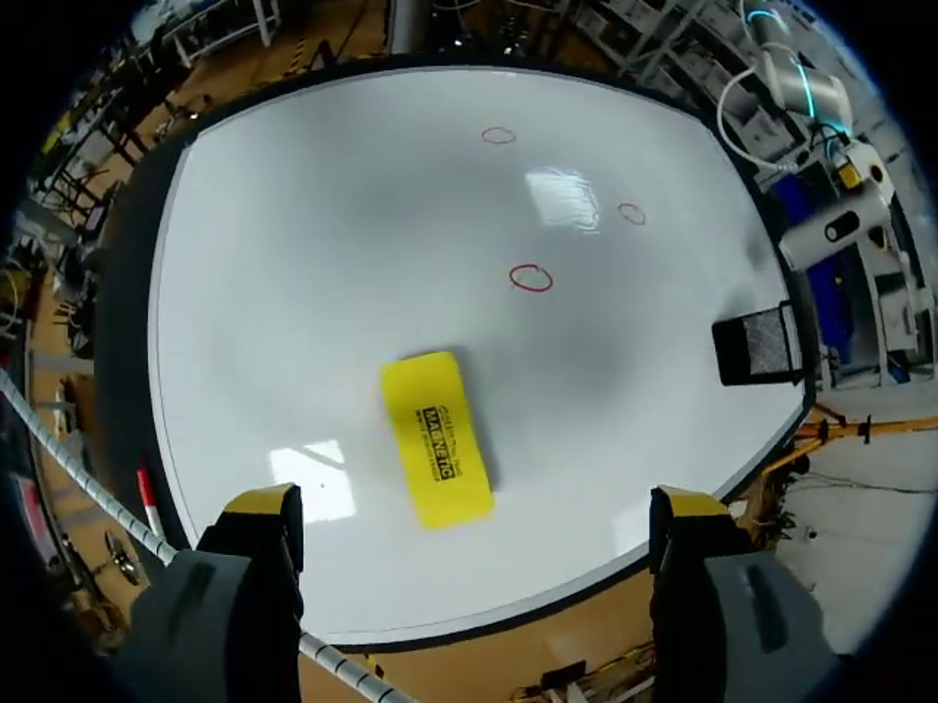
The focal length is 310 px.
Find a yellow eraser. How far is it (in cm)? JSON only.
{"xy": [421, 387], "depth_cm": 18.5}
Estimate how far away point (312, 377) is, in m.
0.196
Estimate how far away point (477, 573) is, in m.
0.198
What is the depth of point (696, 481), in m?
0.243
